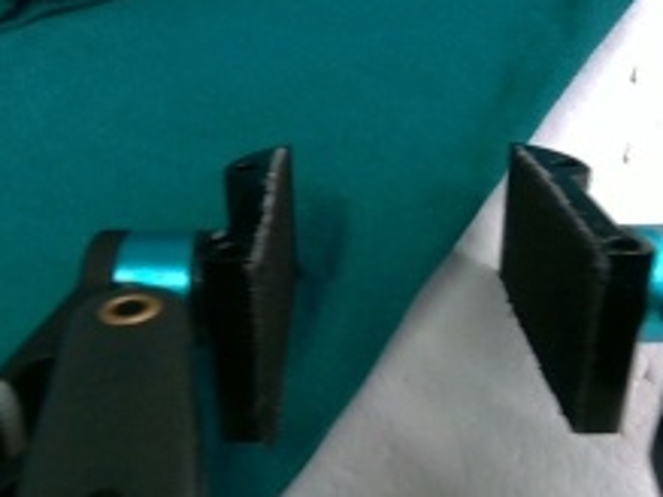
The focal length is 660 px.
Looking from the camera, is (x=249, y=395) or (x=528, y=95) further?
(x=528, y=95)

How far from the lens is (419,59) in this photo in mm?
126

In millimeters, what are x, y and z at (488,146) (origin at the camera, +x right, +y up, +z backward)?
(28, 18, -117)

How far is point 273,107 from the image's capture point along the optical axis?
0.123m

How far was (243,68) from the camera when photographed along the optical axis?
0.127 metres

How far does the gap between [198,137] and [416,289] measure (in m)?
0.049

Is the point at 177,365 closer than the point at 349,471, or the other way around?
the point at 177,365

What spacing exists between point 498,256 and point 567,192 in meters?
0.031

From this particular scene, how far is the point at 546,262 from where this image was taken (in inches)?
3.29

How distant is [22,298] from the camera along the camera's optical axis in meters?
0.109

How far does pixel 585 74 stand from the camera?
12.8 cm

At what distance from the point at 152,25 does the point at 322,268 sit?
6.3 centimetres

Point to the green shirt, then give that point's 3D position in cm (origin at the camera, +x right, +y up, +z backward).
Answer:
[7,101], at (-6.1, 2.8, -12.5)

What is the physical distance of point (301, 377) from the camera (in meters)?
0.102

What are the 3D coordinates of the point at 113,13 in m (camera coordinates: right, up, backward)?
(-0.044, 0.048, -0.133)

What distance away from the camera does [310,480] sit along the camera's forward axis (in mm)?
97

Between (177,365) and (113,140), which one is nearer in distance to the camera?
(177,365)
